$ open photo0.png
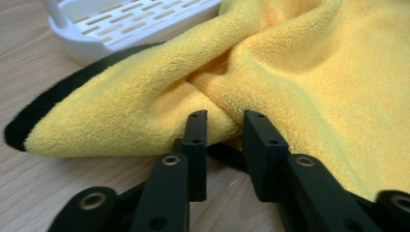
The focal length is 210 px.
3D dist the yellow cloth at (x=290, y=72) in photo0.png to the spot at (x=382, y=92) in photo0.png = 71 mm.
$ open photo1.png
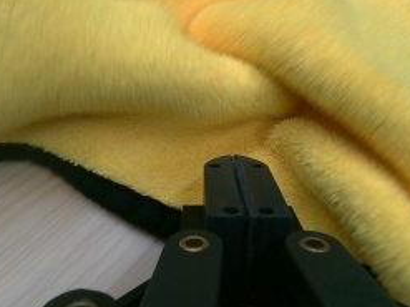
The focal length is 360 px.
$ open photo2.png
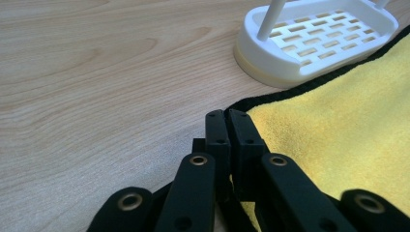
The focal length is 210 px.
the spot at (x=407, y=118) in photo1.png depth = 117 mm.
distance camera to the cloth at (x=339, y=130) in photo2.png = 119 mm.
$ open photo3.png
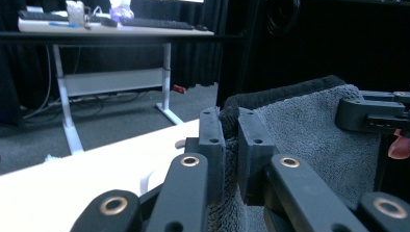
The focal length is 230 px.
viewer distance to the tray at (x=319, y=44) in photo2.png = 177 mm.
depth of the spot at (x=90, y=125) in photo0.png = 83 mm.
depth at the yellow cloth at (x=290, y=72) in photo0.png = 154 mm.
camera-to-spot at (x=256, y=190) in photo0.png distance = 82 mm.
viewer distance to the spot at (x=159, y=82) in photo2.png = 140 mm.
